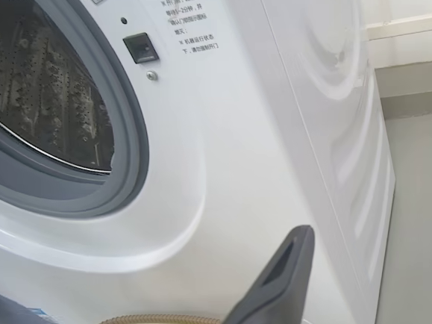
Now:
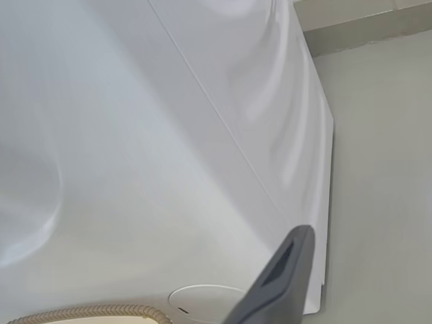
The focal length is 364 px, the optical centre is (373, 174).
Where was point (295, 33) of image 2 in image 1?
[376, 106]
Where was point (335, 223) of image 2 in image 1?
[388, 275]
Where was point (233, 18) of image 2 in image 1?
[338, 100]
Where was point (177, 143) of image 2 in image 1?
[294, 198]
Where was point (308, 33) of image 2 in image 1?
[383, 99]
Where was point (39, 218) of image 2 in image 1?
[168, 237]
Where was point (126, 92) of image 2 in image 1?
[271, 159]
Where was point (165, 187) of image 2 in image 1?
[275, 228]
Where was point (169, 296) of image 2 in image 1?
hidden
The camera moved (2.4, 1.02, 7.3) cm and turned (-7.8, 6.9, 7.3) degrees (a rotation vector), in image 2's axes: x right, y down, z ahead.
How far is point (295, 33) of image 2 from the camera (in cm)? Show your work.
In image 1: (376, 106)
Lens distortion: small
Without the rotation = (376, 106) rotated by (7.8, -6.9, -7.3) degrees = (319, 55)
Shift in x = 319 − 295 = 24 px
Pixels from centre = 319 − 373 = -54 px
Depth = (focal length × move right − pixels from centre × move ahead) / shift = (364 × 2.4 − (-54) × 7.3) / 24 = (873.6 − (-394.2)) / 24 = 1267.8 / 24 = 52.8 cm
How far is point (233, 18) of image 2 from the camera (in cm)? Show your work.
In image 1: (338, 100)
Lens distortion: small
Without the rotation = (338, 100) rotated by (7.8, -6.9, -7.3) degrees = (278, 53)
Shift in x = 278 − 233 = 45 px
Pixels from centre = 278 − 373 = -95 px
Depth = (focal length × move right − pixels from centre × move ahead) / shift = (364 × 2.4 − (-95) × 7.3) / 45 = (873.6 − (-693.5)) / 45 = 1567.1 / 45 = 34.8 cm
